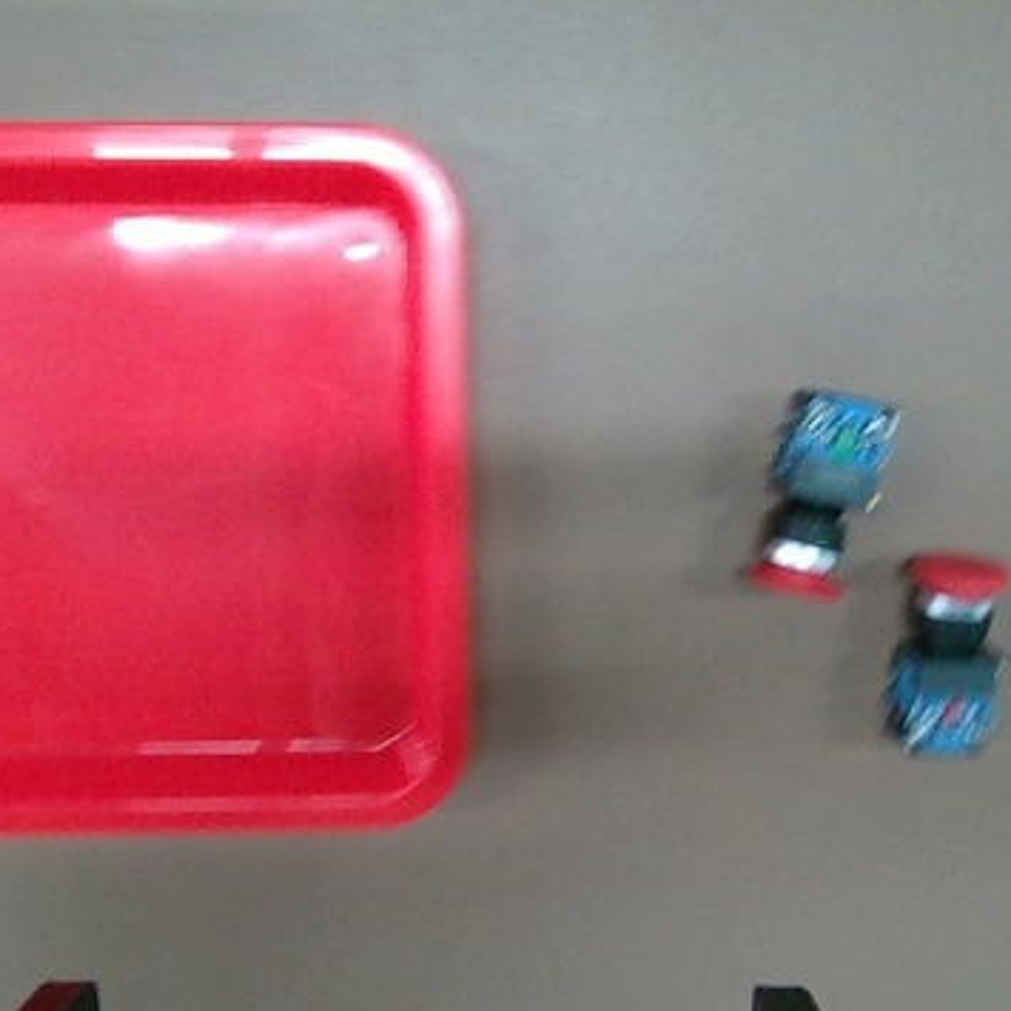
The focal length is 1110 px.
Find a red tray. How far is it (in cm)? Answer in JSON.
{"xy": [24, 454], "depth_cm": 42.7}
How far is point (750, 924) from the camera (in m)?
0.50
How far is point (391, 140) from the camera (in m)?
0.38
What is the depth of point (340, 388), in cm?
42.7
